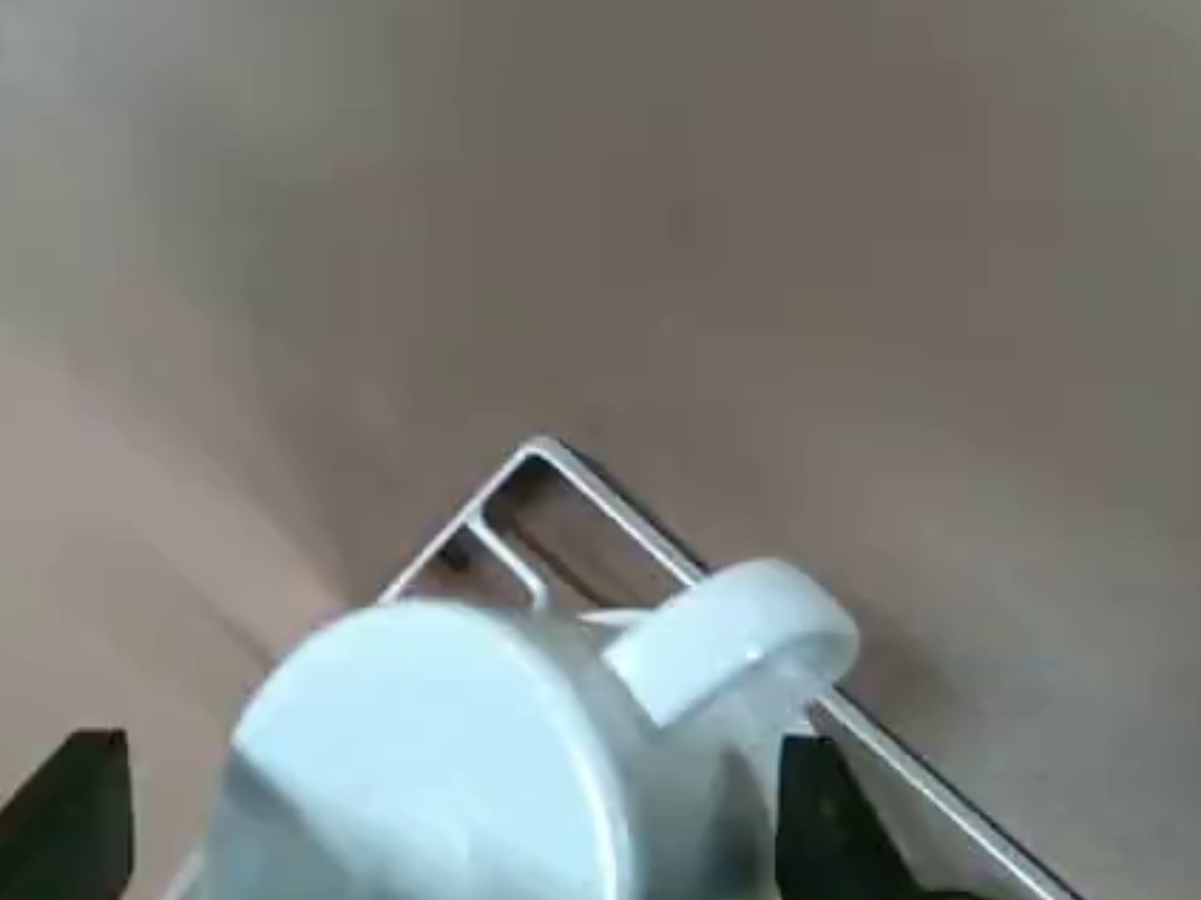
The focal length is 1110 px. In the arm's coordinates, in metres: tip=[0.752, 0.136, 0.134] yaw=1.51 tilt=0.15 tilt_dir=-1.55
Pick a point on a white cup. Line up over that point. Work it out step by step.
White cup: pixel (486, 847)
Where the gripper would land: (460, 753)
Error right in the picture ≈ 0.010 m
Error up in the picture ≈ 0.004 m
Picture right, in the arm's axes = (cos(yaw), sin(yaw)) = (cos(1.51), sin(1.51)) = (0.061, 0.998)
Picture up, in the arm's axes = (-sin(yaw), cos(yaw)) = (-0.998, 0.061)
Move = error right * picture right + error up * picture up = 0.010 * (0.061, 0.998) + 0.004 * (-0.998, 0.061) = (-0.003, 0.010) m
Target = tip + move = (0.752, 0.136) + (-0.003, 0.010) = (0.749, 0.146) m
Length of the move = sqrt((-0.003)^2 + 0.010^2) = 0.010 m
Lined up before the move (within 0.02 m)? 0.010 < 0.02, so yes
